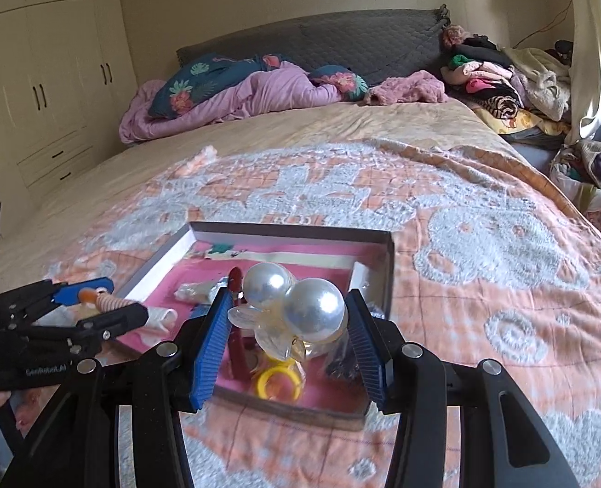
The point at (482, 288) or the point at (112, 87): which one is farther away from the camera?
the point at (112, 87)

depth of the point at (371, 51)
about 1.53 m

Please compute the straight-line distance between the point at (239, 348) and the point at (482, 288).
about 0.26 m

